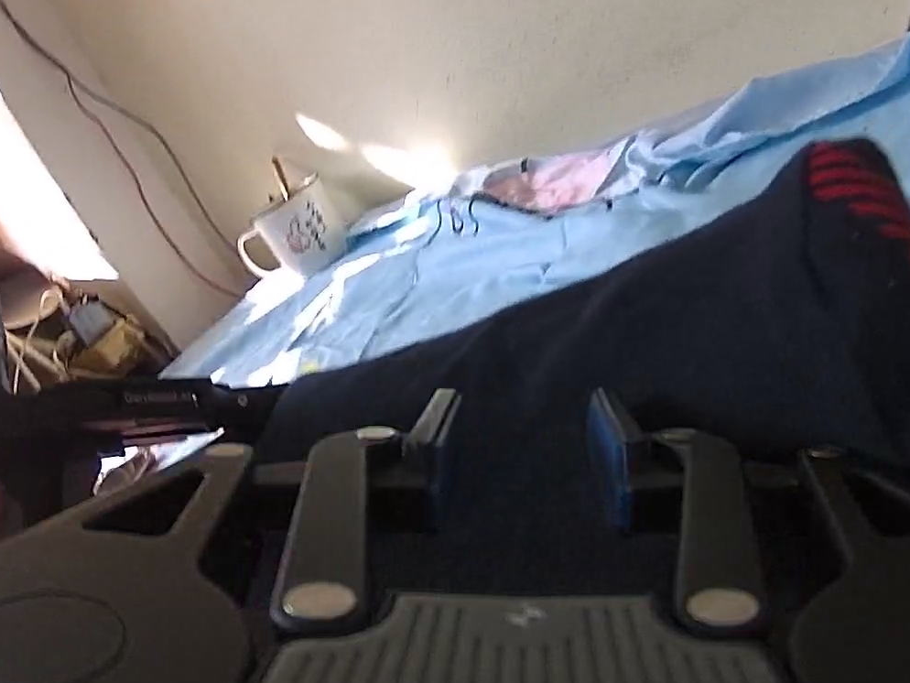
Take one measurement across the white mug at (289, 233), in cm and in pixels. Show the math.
Actual span ≈ 7.6 cm
Endpoints: (271, 206), (314, 271)
Apparent span = √((314 − 271)² + (271 − 206)²) = 78 px
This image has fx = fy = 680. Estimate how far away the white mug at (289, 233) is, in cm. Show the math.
Distance from the camera = focal length × actual span ÷ apparent span = 680 × 7.6 ÷ 78 = 66.3 cm
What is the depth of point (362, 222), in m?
0.645
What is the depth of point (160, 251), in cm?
79.2
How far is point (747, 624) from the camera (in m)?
0.053
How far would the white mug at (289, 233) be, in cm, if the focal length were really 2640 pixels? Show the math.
Distance from the camera = focal length × actual span ÷ apparent span = 2640 × 7.6 ÷ 78 = 257.2 cm
